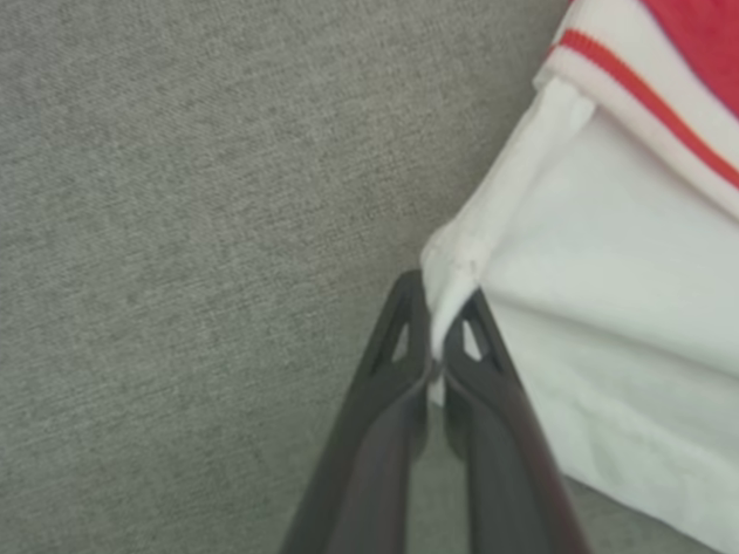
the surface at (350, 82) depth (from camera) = 127 millimeters
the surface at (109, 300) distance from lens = 131 millimeters
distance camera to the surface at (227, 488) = 130 millimeters
